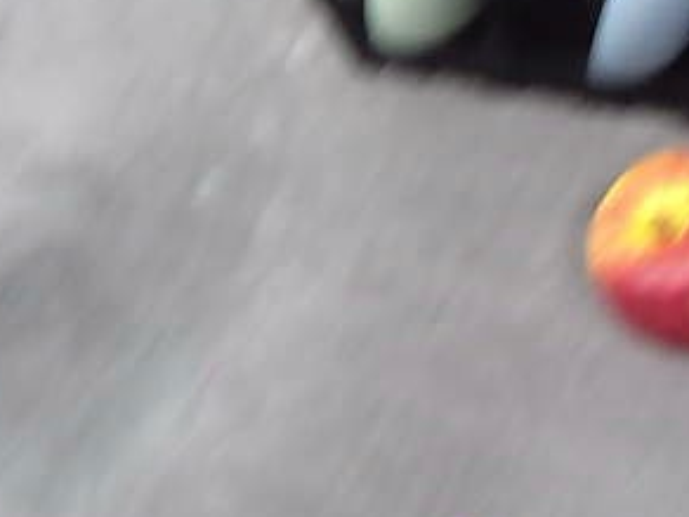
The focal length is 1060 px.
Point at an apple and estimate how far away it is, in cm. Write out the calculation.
Location: (683, 244)
Edge pixels: (684, 149), (684, 345)
Apparent size = 345 - 149 = 196 px
Actual size ≈ 7.2 cm
Distance from the camera = focal length × actual size / apparent size = 1060 × 7.2 / 196 = 38.9 cm
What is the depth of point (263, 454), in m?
0.470
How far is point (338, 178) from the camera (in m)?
0.549
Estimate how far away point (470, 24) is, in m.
0.528
